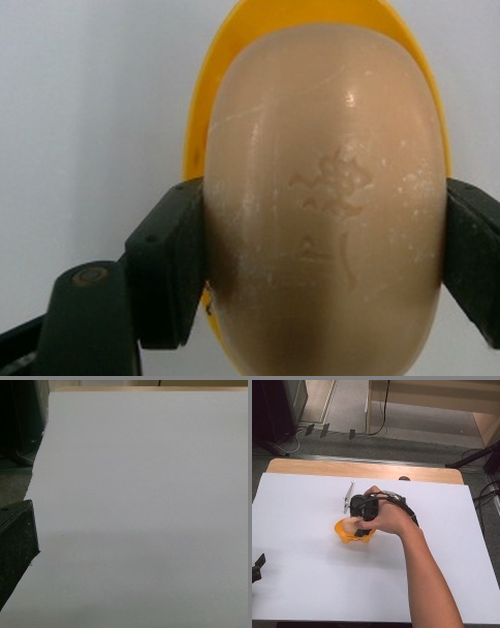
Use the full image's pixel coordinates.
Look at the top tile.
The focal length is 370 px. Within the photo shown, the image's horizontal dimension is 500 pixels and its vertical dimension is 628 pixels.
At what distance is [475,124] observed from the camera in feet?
0.484

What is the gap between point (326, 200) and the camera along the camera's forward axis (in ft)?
0.241

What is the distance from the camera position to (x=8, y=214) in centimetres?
17.4

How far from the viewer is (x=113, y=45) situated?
166 millimetres

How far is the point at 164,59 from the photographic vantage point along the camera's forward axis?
164mm

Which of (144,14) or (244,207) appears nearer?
(244,207)

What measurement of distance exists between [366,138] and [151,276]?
0.050 m

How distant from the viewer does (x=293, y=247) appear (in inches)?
2.99

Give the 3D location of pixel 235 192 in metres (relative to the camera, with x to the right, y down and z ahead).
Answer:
(-0.003, 0.001, 0.080)

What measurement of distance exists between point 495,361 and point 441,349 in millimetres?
24

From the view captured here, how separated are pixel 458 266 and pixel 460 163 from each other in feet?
0.282

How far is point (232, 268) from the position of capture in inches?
3.27

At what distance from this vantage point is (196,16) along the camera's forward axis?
16.1cm

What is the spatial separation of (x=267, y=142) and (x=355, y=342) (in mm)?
47

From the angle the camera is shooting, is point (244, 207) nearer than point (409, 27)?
Yes

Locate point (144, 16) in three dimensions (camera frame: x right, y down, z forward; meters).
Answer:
(-0.045, -0.075, 0.164)

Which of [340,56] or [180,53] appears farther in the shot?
[180,53]

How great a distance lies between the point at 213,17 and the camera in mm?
160

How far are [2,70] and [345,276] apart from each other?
0.577ft

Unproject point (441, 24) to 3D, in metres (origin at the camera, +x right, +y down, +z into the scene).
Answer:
(0.083, -0.071, 0.149)

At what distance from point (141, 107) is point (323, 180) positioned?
4.55 inches
